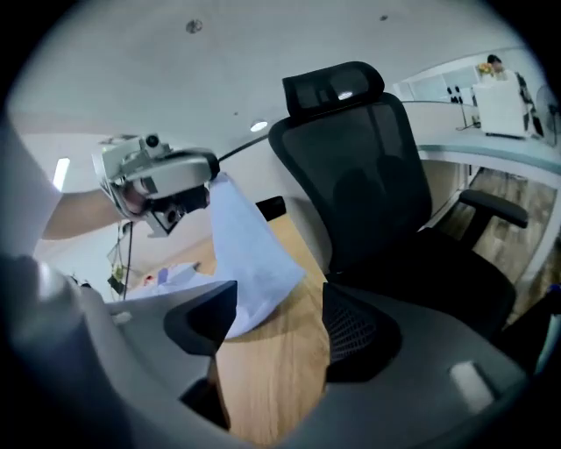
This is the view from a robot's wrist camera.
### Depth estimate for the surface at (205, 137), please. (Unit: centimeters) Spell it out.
three hundred two centimetres

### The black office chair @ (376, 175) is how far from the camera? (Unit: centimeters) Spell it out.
thirty-five centimetres

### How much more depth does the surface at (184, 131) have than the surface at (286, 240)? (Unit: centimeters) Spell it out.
one hundred seventy-eight centimetres

